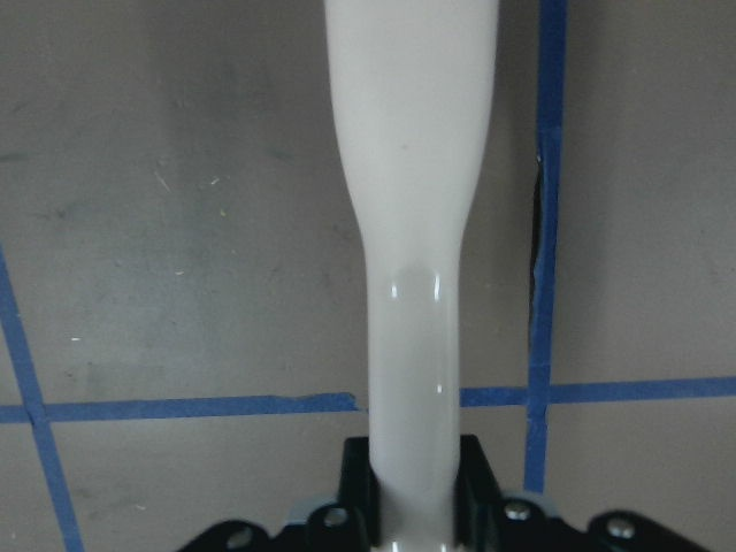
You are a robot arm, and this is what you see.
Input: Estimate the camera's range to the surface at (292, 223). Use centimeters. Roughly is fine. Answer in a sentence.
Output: The surface at (292, 223) is at a depth of 22 cm.
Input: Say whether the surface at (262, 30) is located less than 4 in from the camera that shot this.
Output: no
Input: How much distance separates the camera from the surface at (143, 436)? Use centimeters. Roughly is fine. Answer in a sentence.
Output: The depth of the surface at (143, 436) is 26 cm.
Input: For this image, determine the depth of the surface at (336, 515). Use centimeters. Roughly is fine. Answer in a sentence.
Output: The distance from the camera to the surface at (336, 515) is 11 cm.
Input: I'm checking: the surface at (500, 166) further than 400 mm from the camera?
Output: no
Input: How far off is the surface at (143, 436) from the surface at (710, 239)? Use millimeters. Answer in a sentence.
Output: The actual distance between the surface at (710, 239) and the surface at (143, 436) is close to 269 mm.
